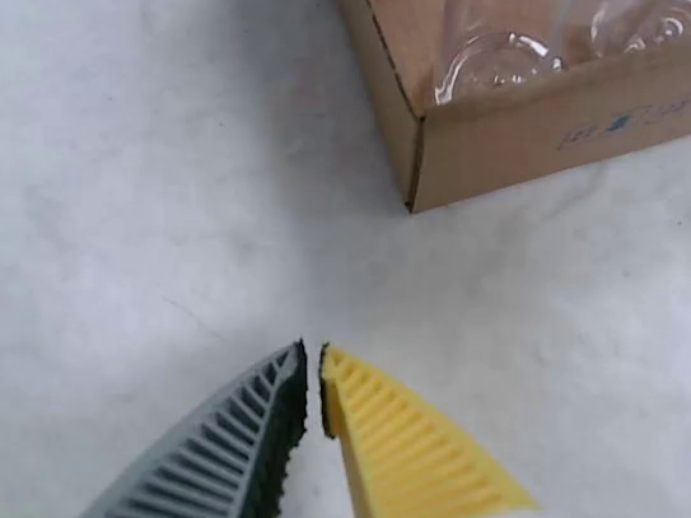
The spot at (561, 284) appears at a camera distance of 6.6 in.
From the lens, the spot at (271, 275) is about 6.9 in away.
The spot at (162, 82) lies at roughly 7.5 in from the camera.
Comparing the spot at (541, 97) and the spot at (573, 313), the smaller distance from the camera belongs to the spot at (541, 97).
